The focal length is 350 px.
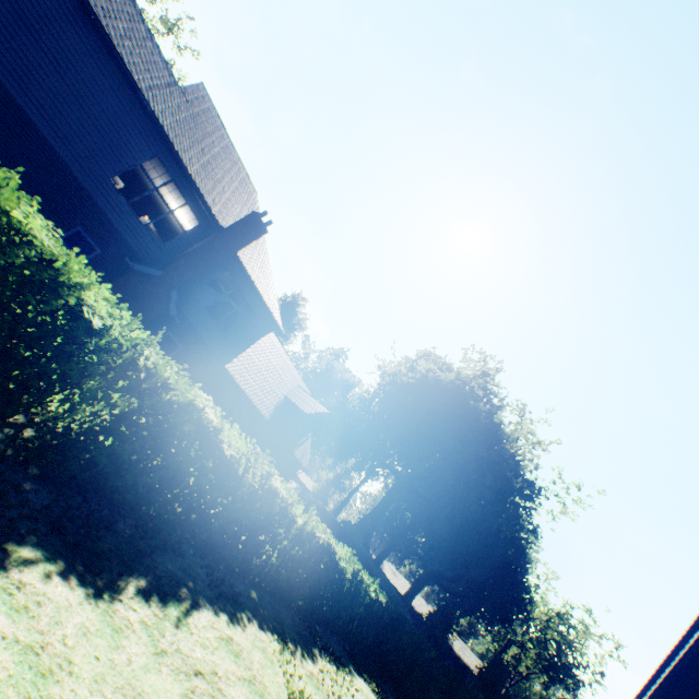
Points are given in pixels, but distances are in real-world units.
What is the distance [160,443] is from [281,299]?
54049 mm

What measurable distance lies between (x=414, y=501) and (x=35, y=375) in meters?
53.7

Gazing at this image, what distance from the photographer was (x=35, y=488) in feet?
17.3

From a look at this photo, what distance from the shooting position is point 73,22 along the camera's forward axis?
424 inches

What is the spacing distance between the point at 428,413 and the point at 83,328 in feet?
125

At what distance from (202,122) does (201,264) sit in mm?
6999

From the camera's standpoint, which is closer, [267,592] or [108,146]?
[267,592]

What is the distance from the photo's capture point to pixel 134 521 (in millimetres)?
6562

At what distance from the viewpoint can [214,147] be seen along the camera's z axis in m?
16.7

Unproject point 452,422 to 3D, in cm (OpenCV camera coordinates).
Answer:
(1163, 818, 3938)

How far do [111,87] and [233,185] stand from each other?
629 centimetres

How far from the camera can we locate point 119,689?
3.99 metres

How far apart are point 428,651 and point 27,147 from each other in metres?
25.6

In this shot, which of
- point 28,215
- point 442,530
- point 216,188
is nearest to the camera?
point 28,215

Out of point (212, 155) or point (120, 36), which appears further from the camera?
point (212, 155)

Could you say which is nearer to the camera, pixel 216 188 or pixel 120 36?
pixel 120 36

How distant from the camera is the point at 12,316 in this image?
186 inches

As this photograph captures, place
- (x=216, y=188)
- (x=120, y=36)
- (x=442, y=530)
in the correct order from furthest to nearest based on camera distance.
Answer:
1. (x=442, y=530)
2. (x=216, y=188)
3. (x=120, y=36)

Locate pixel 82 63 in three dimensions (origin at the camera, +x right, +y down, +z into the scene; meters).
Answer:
(-8.54, -9.14, 11.18)

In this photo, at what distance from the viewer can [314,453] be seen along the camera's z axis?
3051 inches

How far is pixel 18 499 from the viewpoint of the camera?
4.84 meters

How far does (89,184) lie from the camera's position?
482 inches

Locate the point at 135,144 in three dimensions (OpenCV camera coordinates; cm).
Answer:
(-775, -743, 1268)
